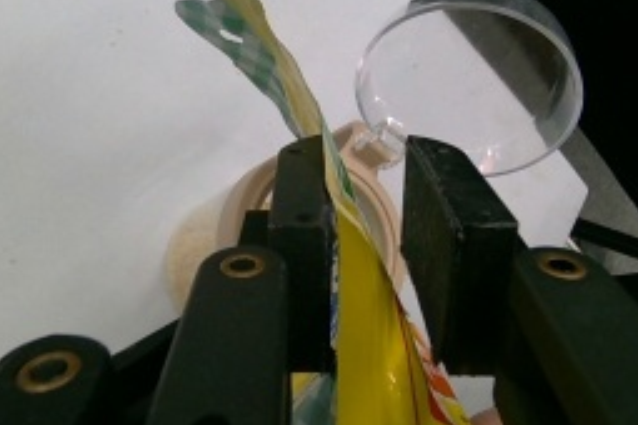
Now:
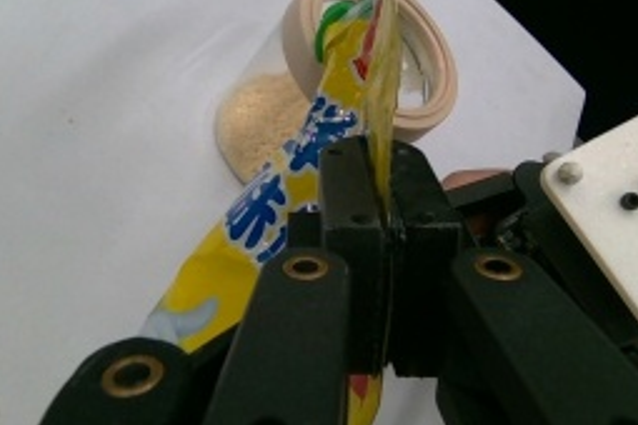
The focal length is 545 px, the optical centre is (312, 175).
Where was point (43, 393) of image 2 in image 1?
out of view
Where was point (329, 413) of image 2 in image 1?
on the gripper
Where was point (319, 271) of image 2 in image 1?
on the gripper
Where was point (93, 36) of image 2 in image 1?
[50, 157]
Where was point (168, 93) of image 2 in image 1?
[121, 219]
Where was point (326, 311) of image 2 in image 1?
on the gripper
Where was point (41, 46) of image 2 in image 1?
out of view
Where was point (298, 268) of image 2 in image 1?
on the gripper
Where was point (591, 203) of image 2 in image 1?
out of view
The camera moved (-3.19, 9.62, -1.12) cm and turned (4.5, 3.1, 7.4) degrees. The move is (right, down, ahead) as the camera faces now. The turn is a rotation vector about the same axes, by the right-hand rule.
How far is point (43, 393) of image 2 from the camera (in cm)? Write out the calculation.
In image 1: out of view, so can't triangulate
Depth ≈ 19.4 cm
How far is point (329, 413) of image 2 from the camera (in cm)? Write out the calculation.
In image 1: it moves with the camera, so can't triangulate
Depth ≈ 5.1 cm
